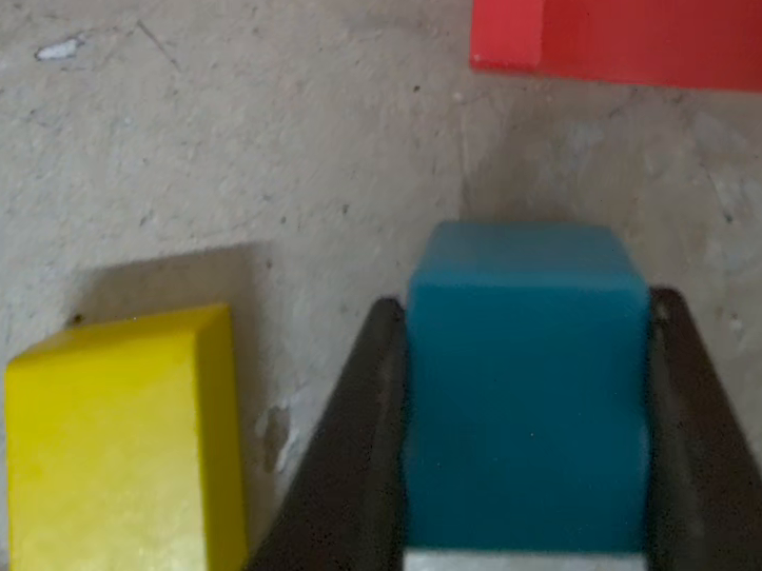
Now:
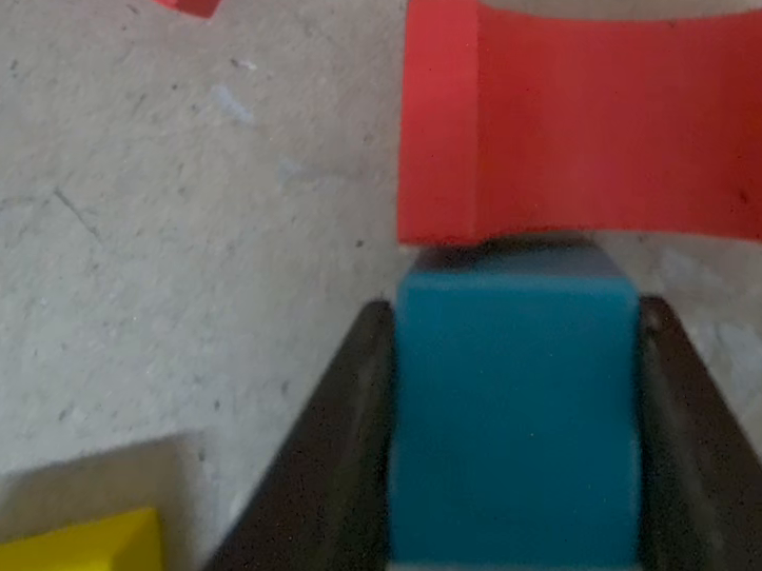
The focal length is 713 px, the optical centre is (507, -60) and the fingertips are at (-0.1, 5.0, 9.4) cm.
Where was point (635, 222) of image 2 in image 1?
[677, 79]
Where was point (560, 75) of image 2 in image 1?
out of view
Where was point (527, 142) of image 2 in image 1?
[584, 1]
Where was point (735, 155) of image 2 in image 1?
out of view
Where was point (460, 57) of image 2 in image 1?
out of view
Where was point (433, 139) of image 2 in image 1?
out of view
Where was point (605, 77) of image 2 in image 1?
out of view
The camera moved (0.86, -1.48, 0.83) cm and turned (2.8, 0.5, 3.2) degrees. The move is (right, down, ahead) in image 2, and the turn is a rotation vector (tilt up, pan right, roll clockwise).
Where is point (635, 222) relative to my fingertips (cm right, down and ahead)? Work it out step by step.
In image 1: (677, 79)
Lens distortion: small
Without the rotation = (677, 79) rotated by (-2.8, -0.5, -3.2) degrees = (681, 106)
Parallax in y = 106 - 222 = -116 px
Pixels from centre = 106 - (-60) = 166 px
Depth = (focal length * move down - pixels from centre * move ahead) / parallax = (713 * (-1.48) - 166 * 0.83) / (-116) = (-1055.24 - 137.78) / (-116) = -1193.02 / (-116) = 10.3 cm
Right of the camera: about 1.8 cm
Down from the camera: about 3.8 cm
From the fingertips = (right, down, depth) - fingertips = (1.8, 3.8, 10.3) - (-0.1, 5.0, 9.4) = (1.9, -1.2, 0.9) cm
Would the fingertips close on that exact spot? maybe
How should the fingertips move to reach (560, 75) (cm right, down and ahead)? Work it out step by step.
In image 1: out of view, so can't triangulate
Depth: about 10.1 cm
Right of the camera = (x - centre x) * depth / focal length = (560 - 507) * 10.1 / 713 = 0.8 cm
Down from the camera = (y - centre y) * depth / focal length = (75 - (-60)) * 10.1 / 713 = 1.9 cm
From the fingertips = (right, down, depth) - fingertips = (0.8, 1.9, 10.1) - (-0.1, 5.0, 9.4) = (0.9, -3.1, 0.7) cm
Would the fingertips close on that exact spot? no
